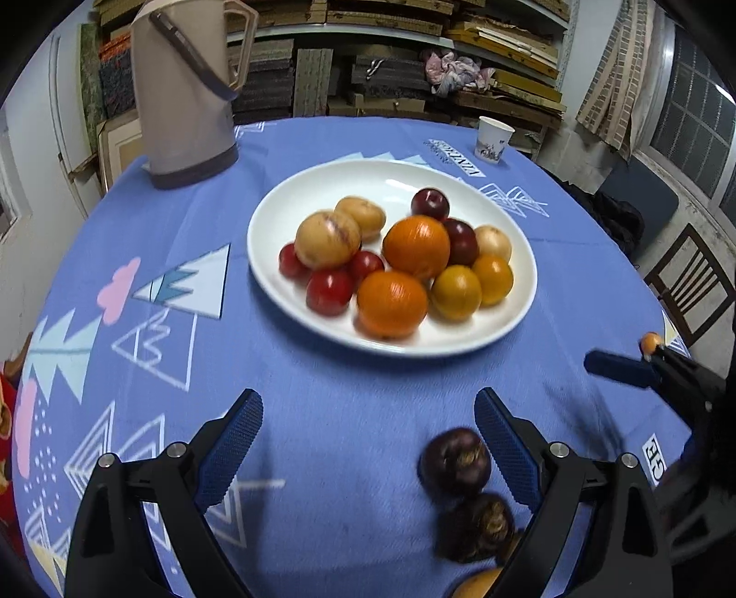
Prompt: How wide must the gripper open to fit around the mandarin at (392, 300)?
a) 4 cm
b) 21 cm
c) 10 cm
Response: a)

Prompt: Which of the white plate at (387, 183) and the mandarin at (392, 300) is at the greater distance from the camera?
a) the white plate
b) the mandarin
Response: a)

